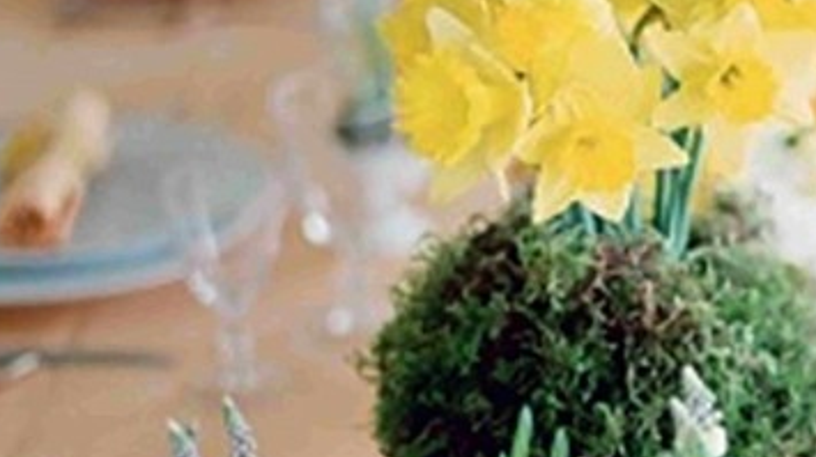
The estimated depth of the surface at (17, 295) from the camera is 228.4 cm.
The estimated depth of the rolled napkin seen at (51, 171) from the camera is 237.4 cm.
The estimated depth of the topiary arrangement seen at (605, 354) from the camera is 180.6 cm.
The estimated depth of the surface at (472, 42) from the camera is 176.2 cm.
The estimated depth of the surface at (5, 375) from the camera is 221.8 cm.
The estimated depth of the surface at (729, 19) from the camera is 178.1 cm.
